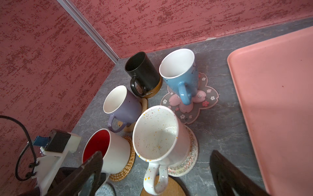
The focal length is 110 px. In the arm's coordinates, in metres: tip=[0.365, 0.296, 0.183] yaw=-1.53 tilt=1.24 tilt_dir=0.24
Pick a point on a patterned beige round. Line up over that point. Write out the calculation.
Patterned beige round: pixel (189, 152)
Spot straight below the gripper: (198, 179)
Error right in the picture ≈ -0.005 m
Error up in the picture ≈ 0.041 m
Picture right, in the arm's axes = (cos(yaw), sin(yaw)) = (cos(-1.53), sin(-1.53)) = (0.041, -0.999)
Picture up, in the arm's axes = (-sin(yaw), cos(yaw)) = (0.999, 0.041)
Move = error right × picture right + error up × picture up = -0.005 × (0.041, -0.999) + 0.041 × (0.999, 0.041) = (0.041, 0.007) m
New position = tip + move = (0.365, 0.296) + (0.041, 0.007) = (0.406, 0.303) m
Length of the move = √(0.041² + 0.007²) = 0.042 m
Lined up before moving (within 0.02 m)? 0.042 ≥ 0.02, so no
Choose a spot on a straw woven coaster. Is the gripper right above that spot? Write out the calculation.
Straw woven coaster: pixel (130, 161)
Spot straight below the gripper: (198, 179)
Error right in the picture ≈ -0.160 m
Error up in the picture ≈ 0.044 m
Picture right, in the arm's axes = (cos(yaw), sin(yaw)) = (cos(-1.53), sin(-1.53)) = (0.041, -0.999)
Picture up, in the arm's axes = (-sin(yaw), cos(yaw)) = (0.999, 0.041)
Move = error right × picture right + error up × picture up = -0.160 × (0.041, -0.999) + 0.044 × (0.999, 0.041) = (0.037, 0.162) m
New position = tip + move = (0.365, 0.296) + (0.037, 0.162) = (0.402, 0.458) m
Length of the move = √(0.037² + 0.162²) = 0.166 m
Lined up (within 0.02 m)? 0.166 ≥ 0.02, so no
